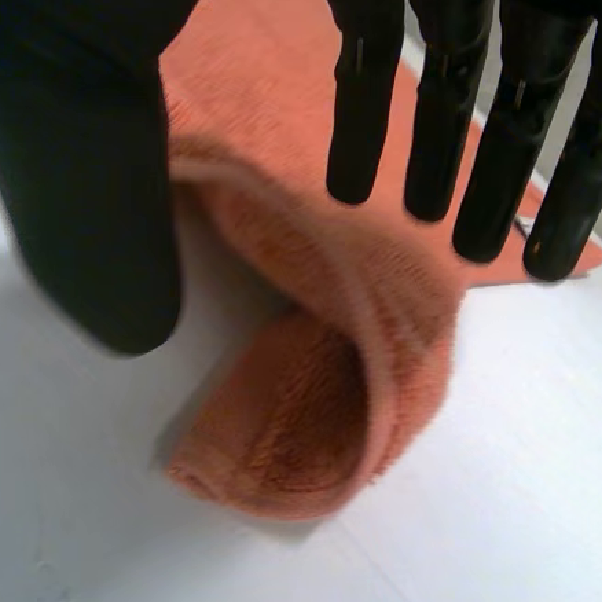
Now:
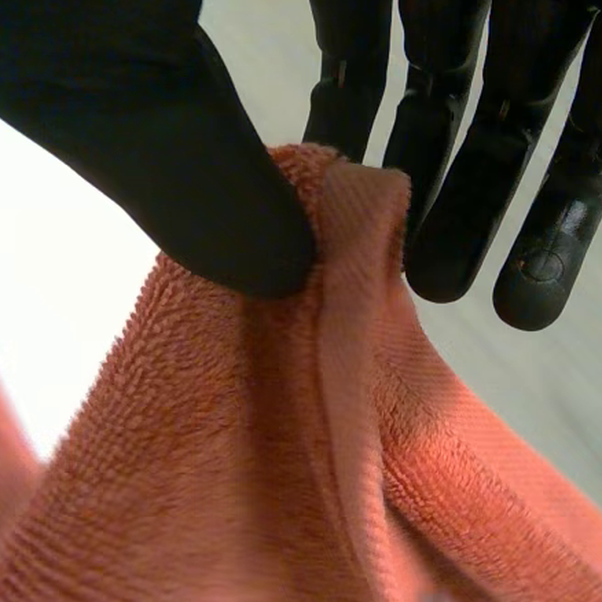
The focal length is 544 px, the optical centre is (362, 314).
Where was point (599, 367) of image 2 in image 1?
out of view
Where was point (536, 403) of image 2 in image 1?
out of view
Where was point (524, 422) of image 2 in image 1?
out of view
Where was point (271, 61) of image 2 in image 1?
out of view
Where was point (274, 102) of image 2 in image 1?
out of view
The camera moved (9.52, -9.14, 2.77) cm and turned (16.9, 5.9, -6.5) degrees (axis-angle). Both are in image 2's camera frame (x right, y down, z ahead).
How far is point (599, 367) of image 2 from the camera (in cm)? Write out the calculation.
In image 1: out of view, so can't triangulate
Estimated depth ≈ 52.9 cm
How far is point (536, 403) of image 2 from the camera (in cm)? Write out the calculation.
In image 1: out of view, so can't triangulate
Estimated depth ≈ 55.2 cm
